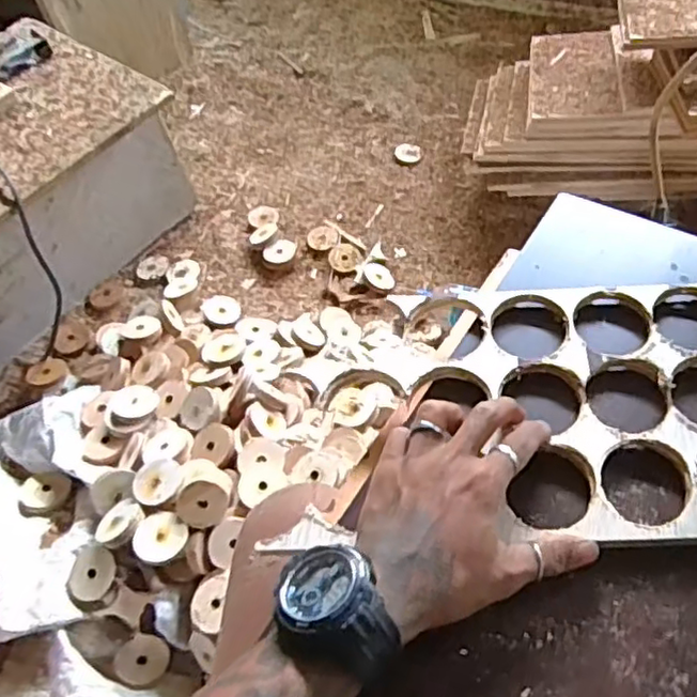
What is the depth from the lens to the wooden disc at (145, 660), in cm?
70.7
